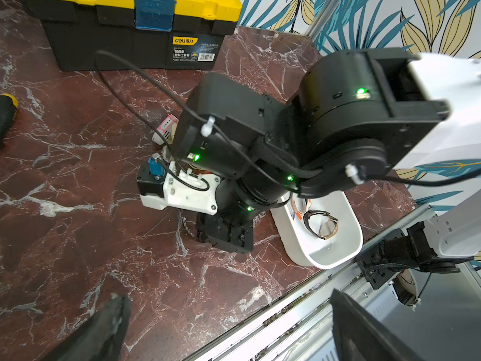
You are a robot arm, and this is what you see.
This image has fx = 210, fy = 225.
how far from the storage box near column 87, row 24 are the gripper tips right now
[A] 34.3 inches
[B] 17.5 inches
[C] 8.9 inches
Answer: B
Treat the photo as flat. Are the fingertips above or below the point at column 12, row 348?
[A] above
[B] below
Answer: A
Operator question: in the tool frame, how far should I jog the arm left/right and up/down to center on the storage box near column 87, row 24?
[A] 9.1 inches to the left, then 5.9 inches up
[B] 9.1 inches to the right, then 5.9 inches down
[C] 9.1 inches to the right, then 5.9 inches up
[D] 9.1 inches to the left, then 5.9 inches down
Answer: A
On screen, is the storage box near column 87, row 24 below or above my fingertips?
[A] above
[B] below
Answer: A
